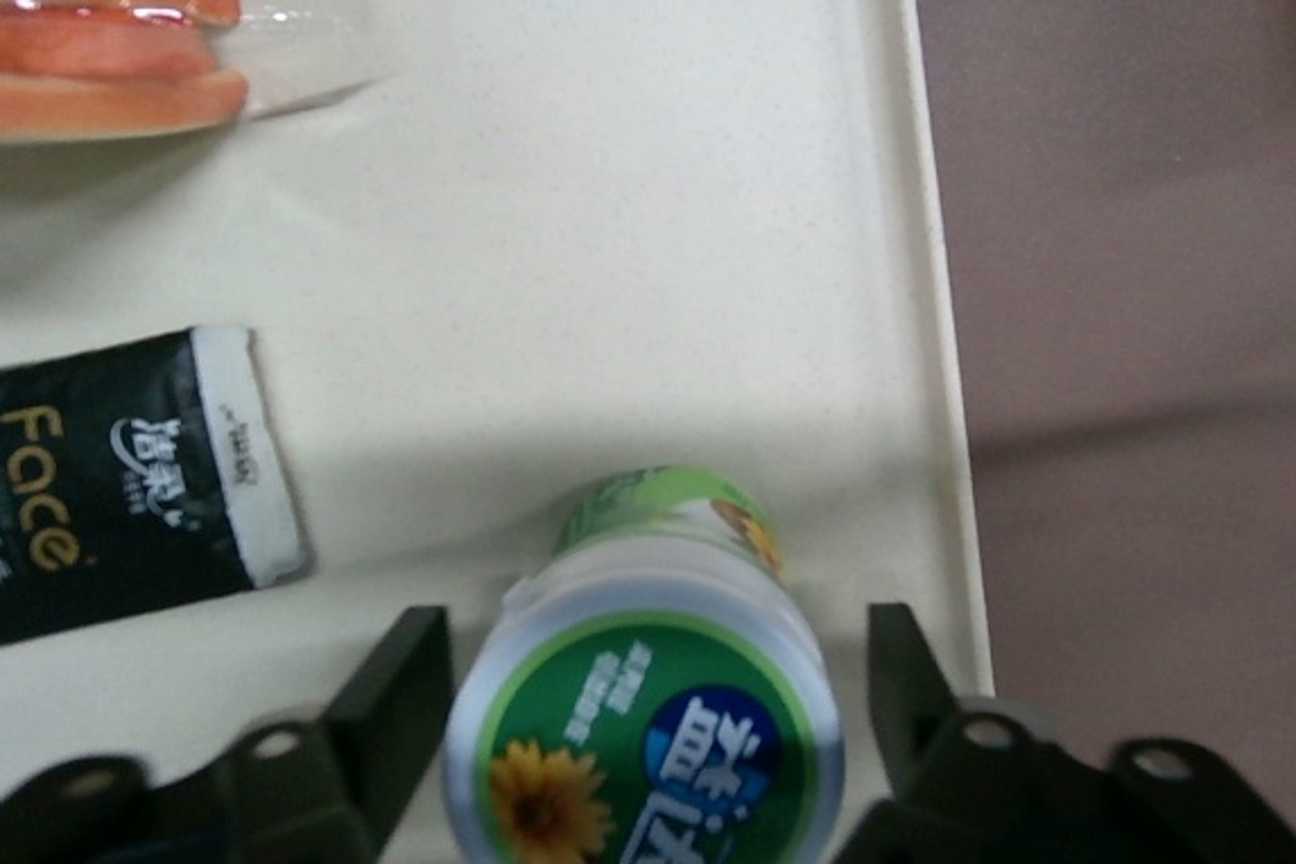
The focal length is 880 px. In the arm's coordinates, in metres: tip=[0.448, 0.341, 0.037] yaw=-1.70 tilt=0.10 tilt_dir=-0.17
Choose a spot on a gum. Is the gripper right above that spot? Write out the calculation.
Gum: pixel (645, 731)
Going straight down, the gripper lands at: (665, 626)
Offset right in the image ≈ 0.001 m
Offset up in the image ≈ 0.001 m
Image right, in the arm's axes = (cos(yaw), sin(yaw)) = (cos(-1.70), sin(-1.70)) = (-0.129, -0.992)
Image up, in the arm's axes = (-sin(yaw), cos(yaw)) = (0.992, -0.129)
Move = offset right × image right + offset up × image up = 0.001 × (-0.129, -0.992) + 0.001 × (0.992, -0.129) = (0.001, -0.001) m
Target = tip + move = (0.448, 0.341) + (0.001, -0.001) = (0.449, 0.340) m
Distance to move = √(0.001² + (-0.001)²) = 0.001 m
Lined up (within 0.02 m)? 0.001 < 0.02, so yes
